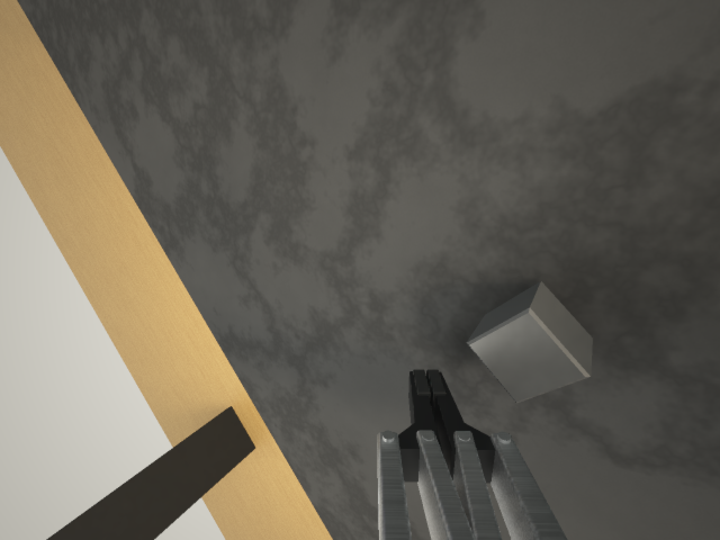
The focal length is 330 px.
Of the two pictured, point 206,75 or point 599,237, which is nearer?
point 599,237

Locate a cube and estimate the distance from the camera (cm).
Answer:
(532, 344), 12.2 cm

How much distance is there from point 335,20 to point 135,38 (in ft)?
0.64

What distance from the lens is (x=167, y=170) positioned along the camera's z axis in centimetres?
28.6

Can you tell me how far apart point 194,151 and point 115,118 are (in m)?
0.12

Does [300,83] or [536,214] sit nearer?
[536,214]

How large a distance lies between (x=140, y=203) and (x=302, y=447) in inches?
11.31

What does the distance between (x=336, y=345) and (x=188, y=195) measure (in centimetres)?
18.0

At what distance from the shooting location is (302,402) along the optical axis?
0.28m

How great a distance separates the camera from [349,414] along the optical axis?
0.816 ft

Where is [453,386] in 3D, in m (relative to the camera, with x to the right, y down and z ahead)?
(0.053, 0.065, 0.186)

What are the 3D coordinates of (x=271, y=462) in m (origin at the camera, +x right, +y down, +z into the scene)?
(-0.639, 1.396, 2.397)

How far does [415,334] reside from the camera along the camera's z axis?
0.19 m

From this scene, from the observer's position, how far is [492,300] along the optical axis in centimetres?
15.8

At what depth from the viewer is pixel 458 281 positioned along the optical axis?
16.5 centimetres

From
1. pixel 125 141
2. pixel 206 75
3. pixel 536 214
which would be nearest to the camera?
pixel 536 214

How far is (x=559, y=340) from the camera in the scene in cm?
11.8

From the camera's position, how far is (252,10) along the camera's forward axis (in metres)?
0.18
